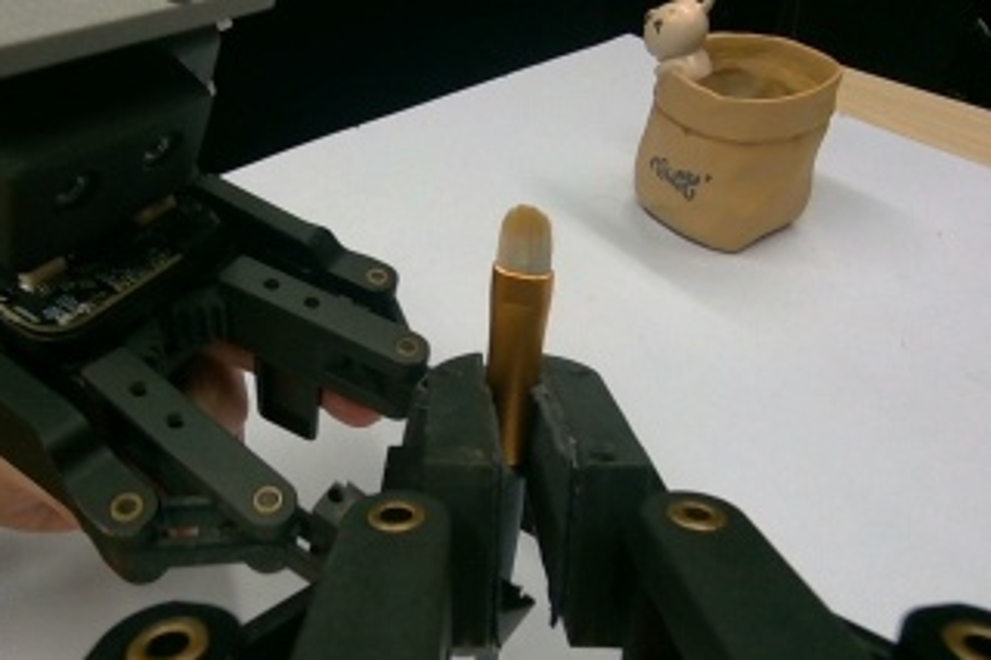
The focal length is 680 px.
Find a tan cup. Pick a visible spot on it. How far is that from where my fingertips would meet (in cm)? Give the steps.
Where the fingertips would meet: pixel (503, 410), depth ≈ 11.2 cm
Tan cup: pixel (738, 125), depth ≈ 28.0 cm
Forward = object depth - fingertip depth = 28.0 - 11.2 = 16.8 cm
Right of the fingertips ≈ 11.1 cm
Down from the fingertips ≈ -10.9 cm
Distance = √(forward² + right² + down²) = √(16.8² + 11.1² + (-10.9)²) = 22.9 cm
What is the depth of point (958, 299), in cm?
28.3
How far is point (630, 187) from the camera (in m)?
0.38
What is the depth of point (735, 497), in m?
0.23
